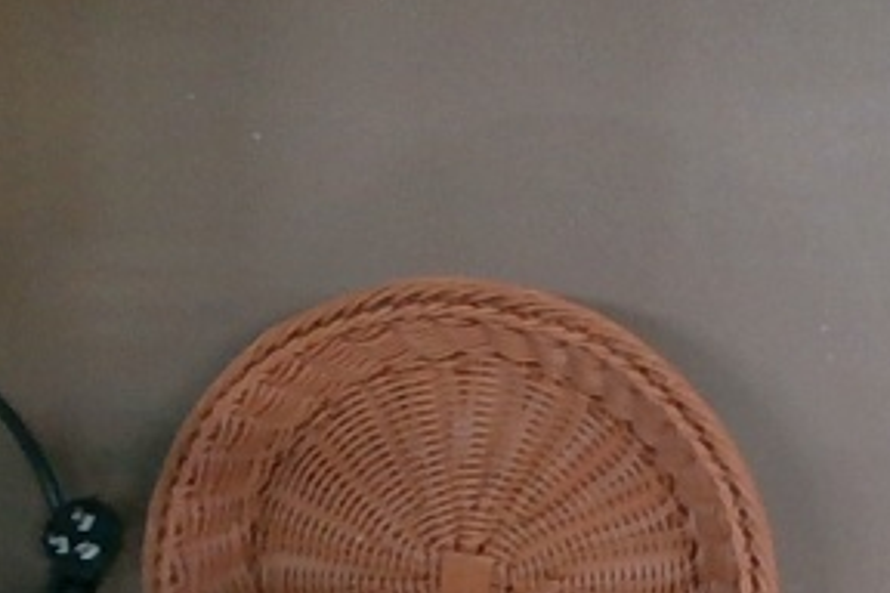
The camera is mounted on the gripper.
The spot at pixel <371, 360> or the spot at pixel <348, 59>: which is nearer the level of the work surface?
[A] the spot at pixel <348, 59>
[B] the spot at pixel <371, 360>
A
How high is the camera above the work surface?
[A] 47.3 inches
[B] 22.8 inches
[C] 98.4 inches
B
